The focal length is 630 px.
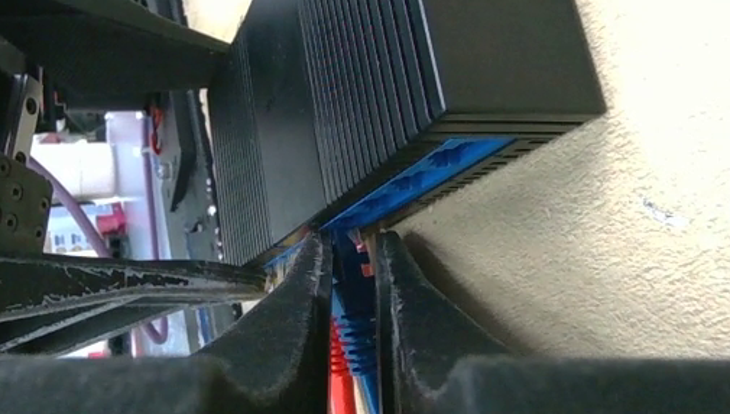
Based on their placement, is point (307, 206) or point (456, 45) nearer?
point (456, 45)

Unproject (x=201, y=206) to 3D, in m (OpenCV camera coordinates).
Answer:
(-0.097, -0.001, 0.374)

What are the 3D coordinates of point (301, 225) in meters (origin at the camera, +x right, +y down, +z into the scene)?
(-0.014, 0.004, 0.142)

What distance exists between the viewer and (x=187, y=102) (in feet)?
1.279

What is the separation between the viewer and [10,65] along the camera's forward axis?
0.207 meters

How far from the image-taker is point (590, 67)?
0.095 meters

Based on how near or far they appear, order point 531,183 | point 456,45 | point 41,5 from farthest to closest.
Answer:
point 41,5 > point 531,183 > point 456,45

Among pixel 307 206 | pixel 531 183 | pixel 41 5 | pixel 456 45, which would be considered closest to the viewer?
pixel 456 45

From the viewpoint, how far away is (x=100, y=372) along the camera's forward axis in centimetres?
3.4

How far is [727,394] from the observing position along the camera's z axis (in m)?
0.033

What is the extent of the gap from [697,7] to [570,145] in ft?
0.096

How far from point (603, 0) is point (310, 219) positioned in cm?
7.3

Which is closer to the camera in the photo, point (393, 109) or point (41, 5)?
point (393, 109)

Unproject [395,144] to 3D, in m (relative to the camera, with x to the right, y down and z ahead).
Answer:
(0.005, -0.010, 0.100)

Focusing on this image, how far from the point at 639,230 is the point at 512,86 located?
0.028m

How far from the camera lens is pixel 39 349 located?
18.9 cm

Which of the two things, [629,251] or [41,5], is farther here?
[41,5]

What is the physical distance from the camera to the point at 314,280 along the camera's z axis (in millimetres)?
109

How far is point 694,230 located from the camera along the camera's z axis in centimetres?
8.3

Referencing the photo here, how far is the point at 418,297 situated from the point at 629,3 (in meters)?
0.054

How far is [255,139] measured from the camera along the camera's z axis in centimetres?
17.0

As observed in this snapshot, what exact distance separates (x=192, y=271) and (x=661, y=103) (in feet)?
0.437

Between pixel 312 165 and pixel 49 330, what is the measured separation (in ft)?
0.343
